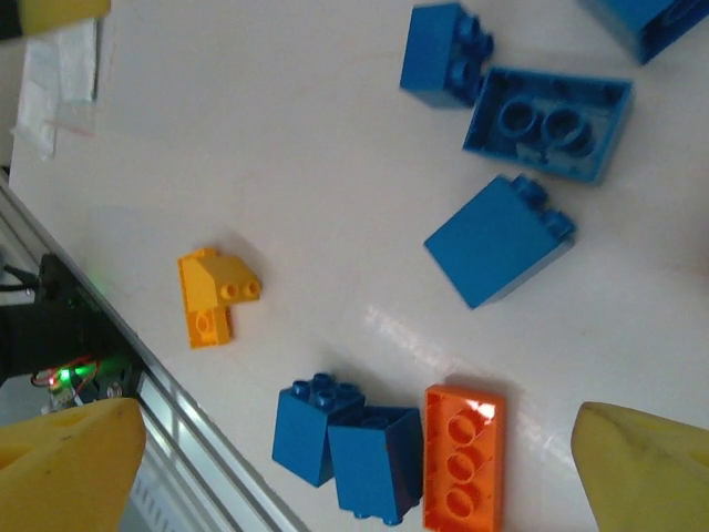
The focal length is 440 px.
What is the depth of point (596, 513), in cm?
8.6
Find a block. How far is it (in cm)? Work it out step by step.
Position in the image: (463, 454)
Endpoints: (424, 457), (503, 460)
Size in the image = √((503 - 424)² + (460 - 457)²) = 79 px
True size ≈ 3.3 cm
Distance from the camera = focal length × true size / size in the image = 440 × 3.3 / 79 = 18.4 cm
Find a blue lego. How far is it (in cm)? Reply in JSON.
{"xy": [449, 49], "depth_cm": 15.9}
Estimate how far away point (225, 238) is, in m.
0.286
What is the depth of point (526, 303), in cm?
17.6
